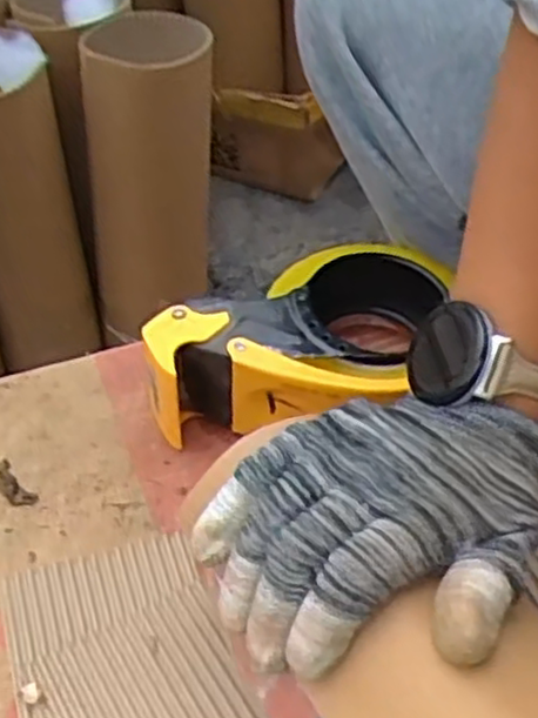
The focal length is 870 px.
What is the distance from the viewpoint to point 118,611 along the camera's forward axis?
15.32 inches

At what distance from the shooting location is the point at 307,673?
0.947 feet

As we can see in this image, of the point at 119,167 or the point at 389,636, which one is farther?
the point at 119,167

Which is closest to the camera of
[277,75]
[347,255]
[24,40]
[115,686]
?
[115,686]

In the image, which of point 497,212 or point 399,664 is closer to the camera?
point 399,664

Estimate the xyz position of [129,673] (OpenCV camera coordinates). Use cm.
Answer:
(-6.0, 13.5, 36.7)

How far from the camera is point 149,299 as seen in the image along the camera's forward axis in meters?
0.76

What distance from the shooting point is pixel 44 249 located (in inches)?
26.07

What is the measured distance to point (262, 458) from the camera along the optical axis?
325mm

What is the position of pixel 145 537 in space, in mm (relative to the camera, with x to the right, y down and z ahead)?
(-60, 86, 419)

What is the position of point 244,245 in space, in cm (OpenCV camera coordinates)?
(-2.4, -11.1, 86.1)

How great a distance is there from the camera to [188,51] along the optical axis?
1.939 ft

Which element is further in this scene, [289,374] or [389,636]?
[289,374]

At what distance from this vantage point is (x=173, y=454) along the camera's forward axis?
1.478ft

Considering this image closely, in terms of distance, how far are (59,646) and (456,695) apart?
185 millimetres

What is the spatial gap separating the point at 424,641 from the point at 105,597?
17.0cm

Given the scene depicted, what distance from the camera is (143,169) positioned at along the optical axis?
2.197 ft

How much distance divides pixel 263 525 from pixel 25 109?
36.9 cm

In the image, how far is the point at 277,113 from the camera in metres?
0.83

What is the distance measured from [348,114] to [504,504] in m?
0.21

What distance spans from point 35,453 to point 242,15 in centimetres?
59.4

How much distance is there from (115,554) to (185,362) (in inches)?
3.94

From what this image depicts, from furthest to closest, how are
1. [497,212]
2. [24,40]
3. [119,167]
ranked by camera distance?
[119,167] → [24,40] → [497,212]
